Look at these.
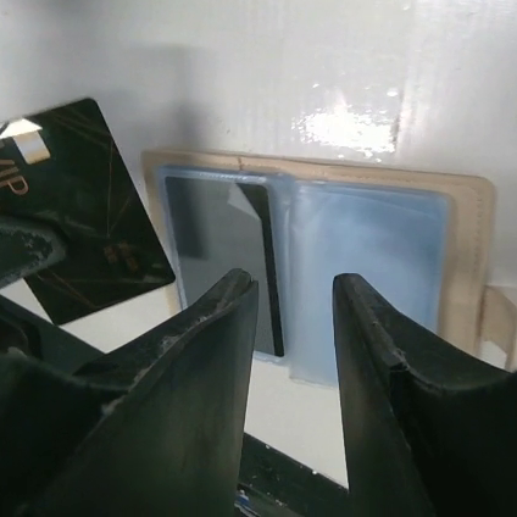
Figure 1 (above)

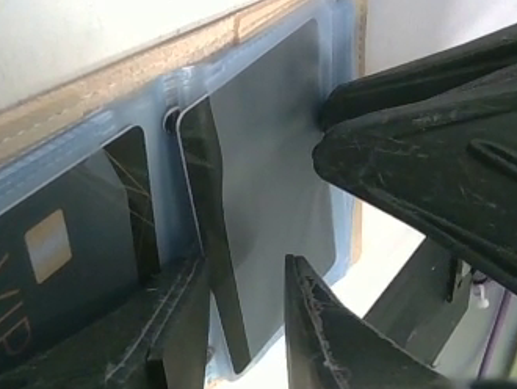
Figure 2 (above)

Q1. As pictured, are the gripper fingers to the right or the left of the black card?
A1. right

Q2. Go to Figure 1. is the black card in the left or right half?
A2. left

